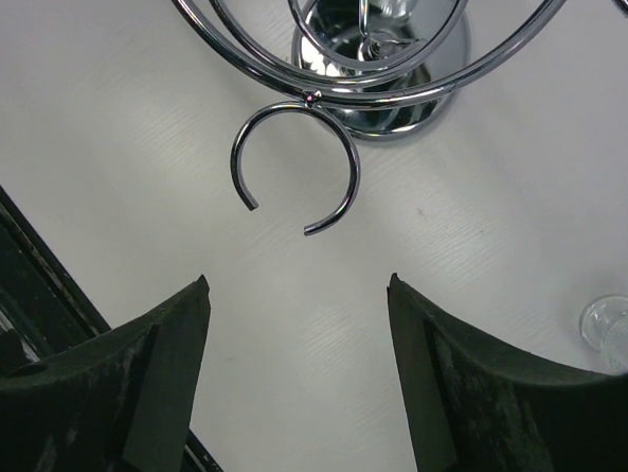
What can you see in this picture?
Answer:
A shiny metal stand with curved rods, an open ring and a round base, a clear glass object at the right edge, a pale tabletop, and two dark gripper fingers.
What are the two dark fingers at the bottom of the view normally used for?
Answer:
Gripping and picking up objects
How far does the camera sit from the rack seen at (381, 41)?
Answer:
~0.33 m
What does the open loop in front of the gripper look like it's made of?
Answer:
Shiny, chrome-like metal
